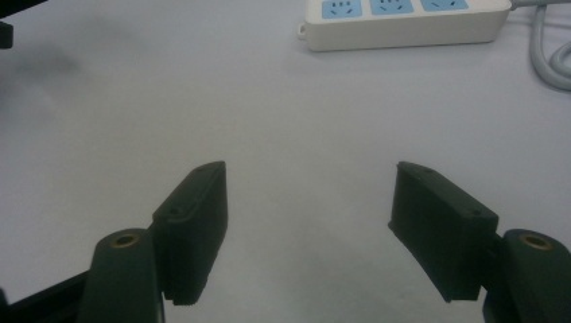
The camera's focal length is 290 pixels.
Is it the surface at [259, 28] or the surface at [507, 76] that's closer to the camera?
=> The surface at [507, 76].
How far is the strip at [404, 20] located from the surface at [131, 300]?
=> 27 centimeters.
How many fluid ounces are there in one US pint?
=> 16 US fluid ounces
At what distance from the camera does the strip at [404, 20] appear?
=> 24 centimeters.
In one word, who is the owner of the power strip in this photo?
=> Unknown
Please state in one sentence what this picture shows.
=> The picture shows a dark two-fingered gripper above a pale surface on which a white power strip with a grey cable is lying.
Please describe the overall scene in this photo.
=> Two dark gripper fingers extend into view from the lower corners above a plain, pale surface. A white power strip with blue socket panels lies near the top edge, and its grey cable curves at the right. Part of a dark object is also visible at the upper left.
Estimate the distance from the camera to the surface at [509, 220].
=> 16 centimeters.
